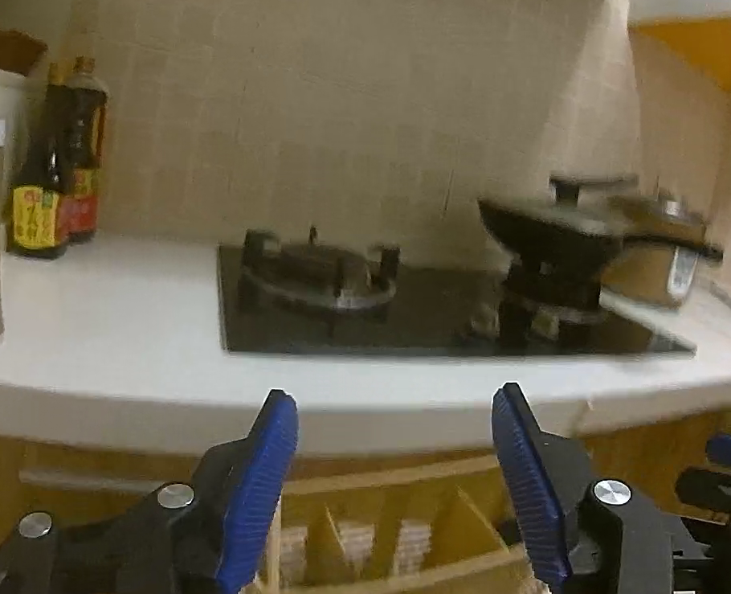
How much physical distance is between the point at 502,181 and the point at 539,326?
0.508 meters

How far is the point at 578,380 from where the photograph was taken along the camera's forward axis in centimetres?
51.7

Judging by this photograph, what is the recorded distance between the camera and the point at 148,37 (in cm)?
73.0

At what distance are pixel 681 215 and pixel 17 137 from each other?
1238mm

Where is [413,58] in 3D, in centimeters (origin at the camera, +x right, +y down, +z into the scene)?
(8.9, -46.6, 88.5)

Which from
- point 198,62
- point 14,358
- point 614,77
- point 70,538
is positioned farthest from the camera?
point 614,77

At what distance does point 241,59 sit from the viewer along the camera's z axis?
31.36 inches

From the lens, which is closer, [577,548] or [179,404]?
[577,548]

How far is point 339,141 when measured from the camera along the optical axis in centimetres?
89.9

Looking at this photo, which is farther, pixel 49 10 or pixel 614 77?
pixel 614 77

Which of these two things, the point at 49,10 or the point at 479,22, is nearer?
the point at 49,10

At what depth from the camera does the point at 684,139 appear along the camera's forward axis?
1.164 meters

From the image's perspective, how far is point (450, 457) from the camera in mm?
457

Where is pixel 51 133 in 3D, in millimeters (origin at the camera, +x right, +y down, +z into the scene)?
(-437, -217, 553)

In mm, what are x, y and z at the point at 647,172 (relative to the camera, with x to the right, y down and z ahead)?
(763, -335, 1154)

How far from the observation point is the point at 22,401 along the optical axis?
0.309 m

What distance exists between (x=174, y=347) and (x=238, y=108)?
551 mm

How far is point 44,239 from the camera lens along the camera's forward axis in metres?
0.564

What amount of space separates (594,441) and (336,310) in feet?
1.164

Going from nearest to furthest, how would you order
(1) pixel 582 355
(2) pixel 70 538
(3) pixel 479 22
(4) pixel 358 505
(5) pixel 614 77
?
(2) pixel 70 538 → (4) pixel 358 505 → (1) pixel 582 355 → (3) pixel 479 22 → (5) pixel 614 77

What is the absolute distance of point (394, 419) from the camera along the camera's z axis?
412 mm

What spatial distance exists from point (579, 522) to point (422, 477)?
0.201 metres

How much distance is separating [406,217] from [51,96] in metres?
0.695
